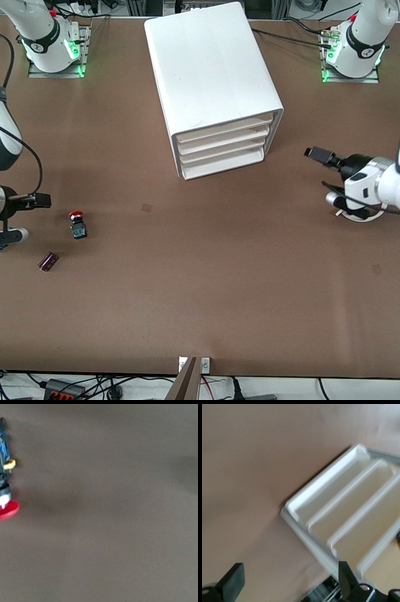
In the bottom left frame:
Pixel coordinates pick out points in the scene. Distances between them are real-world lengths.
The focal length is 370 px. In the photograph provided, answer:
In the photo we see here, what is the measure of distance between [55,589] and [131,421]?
0.172m

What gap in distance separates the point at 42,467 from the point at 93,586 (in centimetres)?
12.5

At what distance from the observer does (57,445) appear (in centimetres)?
29.9

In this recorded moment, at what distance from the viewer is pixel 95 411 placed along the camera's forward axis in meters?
0.289

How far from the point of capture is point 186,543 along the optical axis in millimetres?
339

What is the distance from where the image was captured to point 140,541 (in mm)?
336

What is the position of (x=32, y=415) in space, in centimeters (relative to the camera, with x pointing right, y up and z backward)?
(-5.3, 6.9, -28.9)

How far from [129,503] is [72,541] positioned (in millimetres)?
62

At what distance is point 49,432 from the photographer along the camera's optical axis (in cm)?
29.4

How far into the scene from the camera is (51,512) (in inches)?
12.73

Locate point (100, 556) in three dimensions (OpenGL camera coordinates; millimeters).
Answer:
(0, -48, -342)

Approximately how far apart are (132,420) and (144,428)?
0.038 feet

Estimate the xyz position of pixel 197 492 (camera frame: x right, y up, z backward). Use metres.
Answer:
(0.080, 0.009, -0.319)

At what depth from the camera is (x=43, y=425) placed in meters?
0.292

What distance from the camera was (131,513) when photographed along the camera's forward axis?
0.325m

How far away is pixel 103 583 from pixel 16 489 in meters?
0.120

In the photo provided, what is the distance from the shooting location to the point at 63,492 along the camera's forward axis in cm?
31.6
